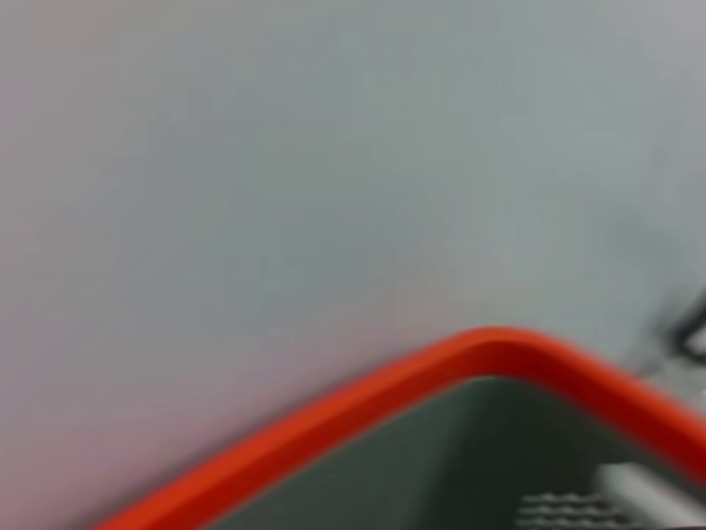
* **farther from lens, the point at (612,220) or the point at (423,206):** point at (612,220)
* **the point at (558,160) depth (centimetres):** 36
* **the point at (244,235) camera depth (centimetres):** 28
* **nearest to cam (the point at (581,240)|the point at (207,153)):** point at (207,153)
